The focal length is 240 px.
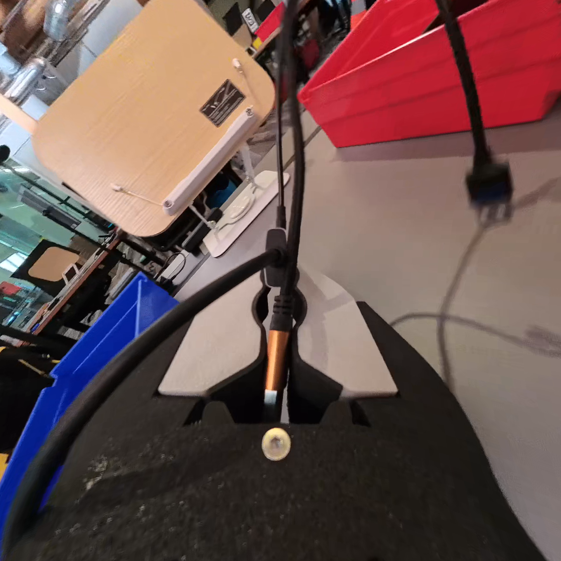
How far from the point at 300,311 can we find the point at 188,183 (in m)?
0.338

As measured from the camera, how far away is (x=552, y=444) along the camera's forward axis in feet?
0.365

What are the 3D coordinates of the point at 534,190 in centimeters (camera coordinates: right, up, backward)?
(19.0, 6.8, -17.6)

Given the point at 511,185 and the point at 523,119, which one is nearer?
the point at 511,185

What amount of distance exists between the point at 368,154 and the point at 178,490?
396 millimetres

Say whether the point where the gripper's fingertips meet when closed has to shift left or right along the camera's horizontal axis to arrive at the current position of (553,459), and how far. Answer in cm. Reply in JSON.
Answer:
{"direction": "right", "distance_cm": 12.8}

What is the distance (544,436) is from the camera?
0.114 metres

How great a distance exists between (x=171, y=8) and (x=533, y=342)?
59.6 cm

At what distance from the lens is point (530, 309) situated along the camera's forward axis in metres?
0.142

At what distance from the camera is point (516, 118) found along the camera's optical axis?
212 mm

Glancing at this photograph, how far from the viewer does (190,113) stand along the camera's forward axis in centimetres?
37.3

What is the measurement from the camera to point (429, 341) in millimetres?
165

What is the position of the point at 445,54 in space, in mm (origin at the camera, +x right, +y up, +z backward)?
(142, 195, -203)

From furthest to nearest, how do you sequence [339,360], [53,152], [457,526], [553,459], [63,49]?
[63,49] → [53,152] → [553,459] → [339,360] → [457,526]

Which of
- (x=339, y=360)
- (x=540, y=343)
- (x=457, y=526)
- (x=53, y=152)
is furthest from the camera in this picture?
(x=53, y=152)

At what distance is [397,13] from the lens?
1.187 feet

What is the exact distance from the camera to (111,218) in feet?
1.205

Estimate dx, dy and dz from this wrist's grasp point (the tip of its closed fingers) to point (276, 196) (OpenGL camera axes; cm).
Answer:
(-0.6, 15.2, -31.2)

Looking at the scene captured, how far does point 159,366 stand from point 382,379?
6.4 cm

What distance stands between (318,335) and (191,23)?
0.531 m

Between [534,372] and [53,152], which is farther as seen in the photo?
[53,152]

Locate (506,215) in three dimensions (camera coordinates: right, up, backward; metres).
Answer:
(0.172, 0.049, -0.179)

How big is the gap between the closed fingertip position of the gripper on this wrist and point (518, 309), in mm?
151

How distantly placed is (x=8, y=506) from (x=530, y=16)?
0.594 metres

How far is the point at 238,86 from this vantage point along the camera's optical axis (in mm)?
380

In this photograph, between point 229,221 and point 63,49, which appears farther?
point 63,49

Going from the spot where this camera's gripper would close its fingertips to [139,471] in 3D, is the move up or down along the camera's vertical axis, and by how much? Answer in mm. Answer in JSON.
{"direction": "down", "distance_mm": 47}
